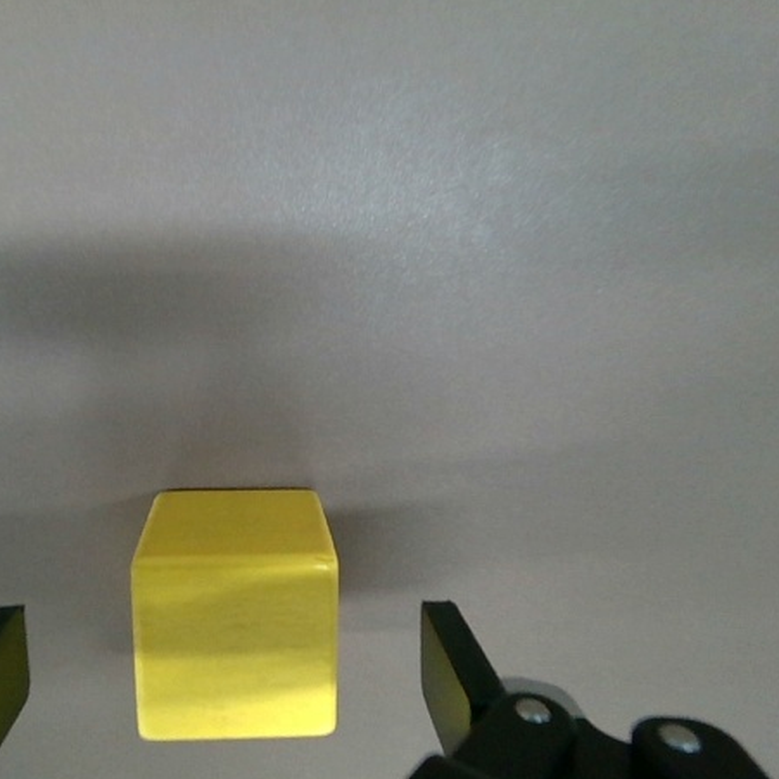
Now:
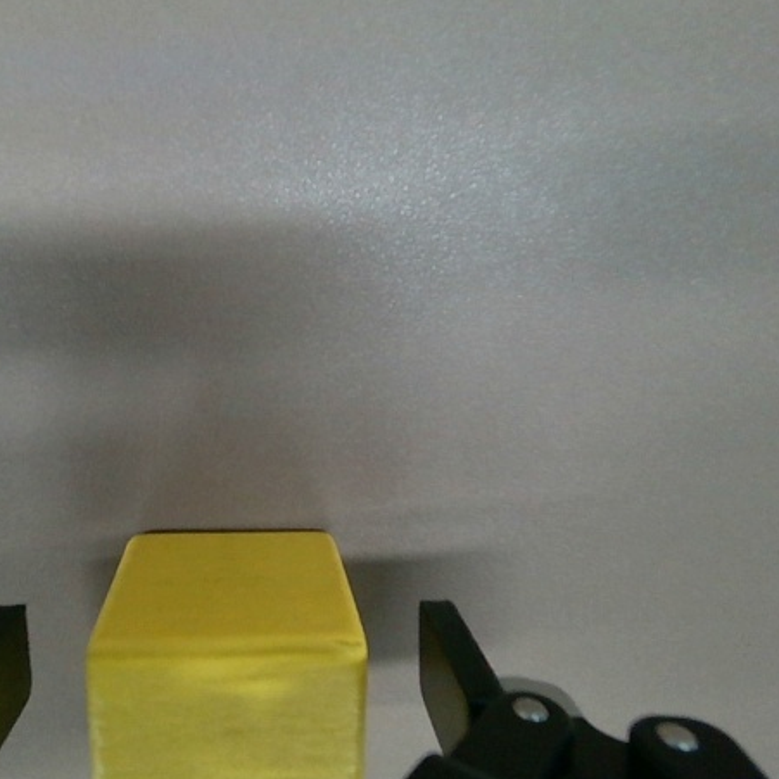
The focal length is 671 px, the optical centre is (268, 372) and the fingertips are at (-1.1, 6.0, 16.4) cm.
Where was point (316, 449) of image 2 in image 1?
[305, 423]
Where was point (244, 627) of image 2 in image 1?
[247, 550]
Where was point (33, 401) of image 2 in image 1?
[79, 386]
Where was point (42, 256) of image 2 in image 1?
[86, 268]
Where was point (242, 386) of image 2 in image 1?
[246, 373]
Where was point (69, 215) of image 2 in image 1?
[107, 233]
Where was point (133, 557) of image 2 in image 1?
[160, 507]
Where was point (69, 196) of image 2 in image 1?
[108, 219]
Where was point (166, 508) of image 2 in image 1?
[185, 470]
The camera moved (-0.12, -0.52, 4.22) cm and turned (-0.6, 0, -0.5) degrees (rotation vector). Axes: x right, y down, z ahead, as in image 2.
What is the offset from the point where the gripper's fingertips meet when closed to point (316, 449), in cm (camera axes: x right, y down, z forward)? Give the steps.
In image 1: (305, 423)
Lens distortion: small
Without the rotation = (305, 423) rotated by (0.6, 0, 0.5) degrees = (305, 416)
Parallax in y = 416 - 449 = -33 px
Pixels from centre = 416 - 372 = 44 px
Depth = (focal length * move down - pixels from centre * move ahead) / parallax = (671 * (-0.52) - 44 * 4.22) / (-33) = (-348.92 - 185.68) / (-33) = -534.6 / (-33) = 16.2 cm
Right of the camera = (x - centre x) * depth / focal length = (316 - 268) * 16.2 / 671 = 1.2 cm
Down from the camera = (y - centre y) * depth / focal length = (449 - 372) * 16.2 / 671 = 1.9 cm
Offset = (right, down, depth) - fingertips = (1.2, 1.9, 16.2) - (-1.1, 6.0, 16.4) = (2.3, -4.1, -0.2) cm
Would closing now pinch that exact spot? no
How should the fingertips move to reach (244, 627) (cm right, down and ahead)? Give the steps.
In image 1: (247, 550)
Lens distortion: small
Without the rotation = (247, 550) rotated by (0.6, 0, 0.5) degrees = (246, 542)
Parallax in y = 542 - 627 = -85 px
Pixels from centre = 542 - 372 = 170 px
Depth = (focal length * move down - pixels from centre * move ahead) / parallax = (671 * (-0.52) - 170 * 4.22) / (-85) = (-348.92 - 717.4) / (-85) = -1066.32 / (-85) = 12.5 cm
Right of the camera = (x - centre x) * depth / focal length = (244 - 268) * 12.5 / 671 = -0.4 cm
Down from the camera = (y - centre y) * depth / focal length = (627 - 372) * 12.5 / 671 = 4.8 cm
Offset = (right, down, depth) - fingertips = (-0.4, 4.8, 12.5) - (-1.1, 6.0, 16.4) = (0.7, -1.2, -3.9) cm
Would closing now pinch that exact spot? maybe
